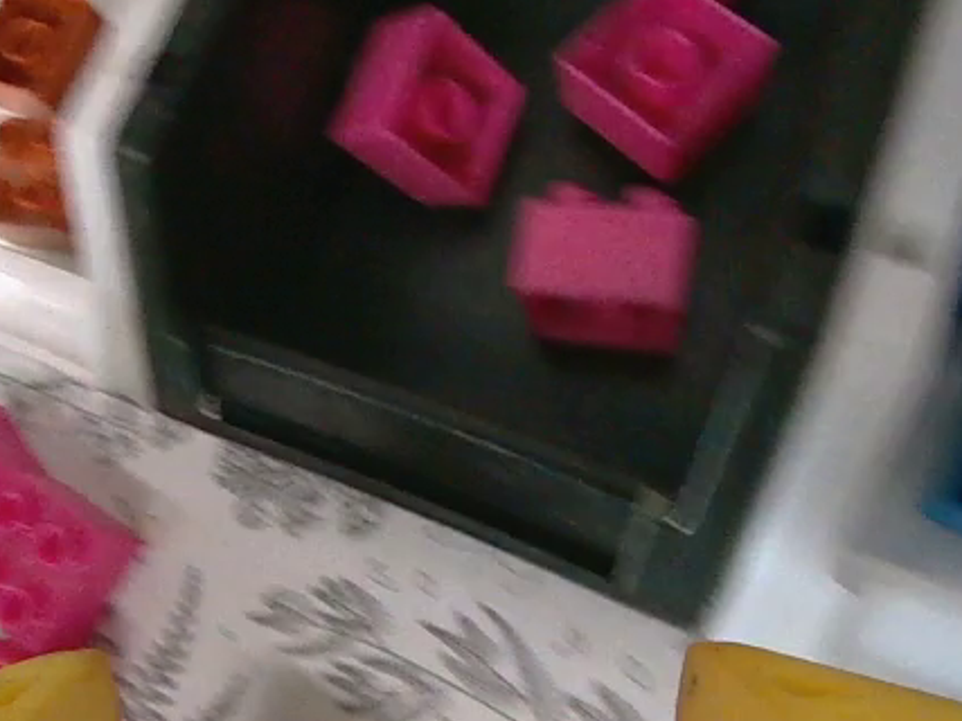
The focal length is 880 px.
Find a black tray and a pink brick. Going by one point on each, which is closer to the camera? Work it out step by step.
Black tray: at (404, 438), depth ≈ 16.4 cm
Pink brick: at (426, 98), depth ≈ 19.4 cm
Compare the depths: 16.4 < 19.4
Closer to the camera: black tray
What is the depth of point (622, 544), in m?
0.15
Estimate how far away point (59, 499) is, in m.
0.21
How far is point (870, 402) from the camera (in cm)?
11.2
